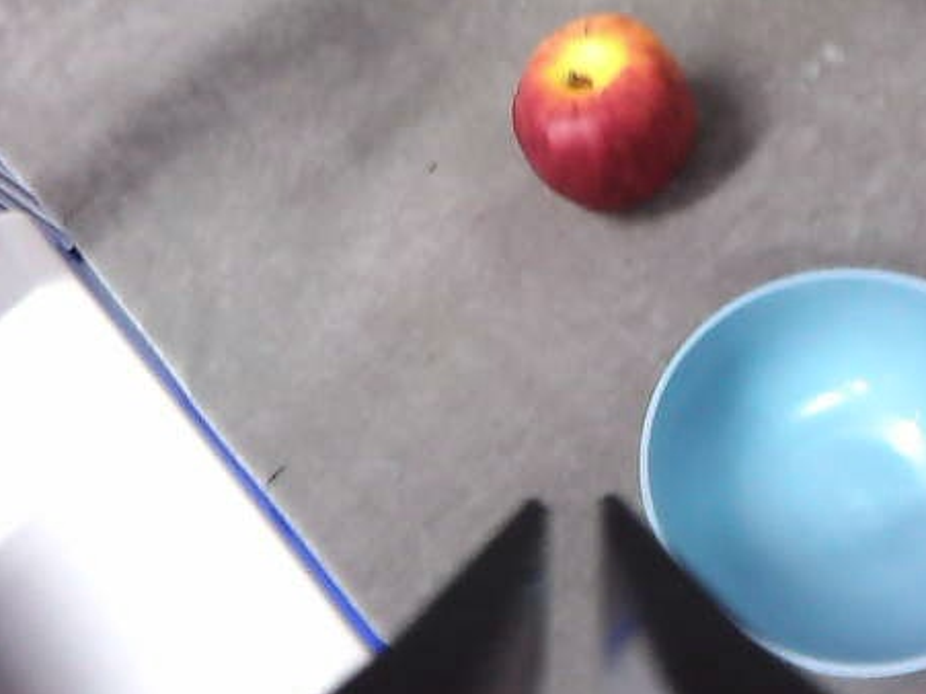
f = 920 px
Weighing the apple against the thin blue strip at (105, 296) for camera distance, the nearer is the apple.
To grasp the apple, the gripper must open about 3.0 in.
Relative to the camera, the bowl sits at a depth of 12.6 in.
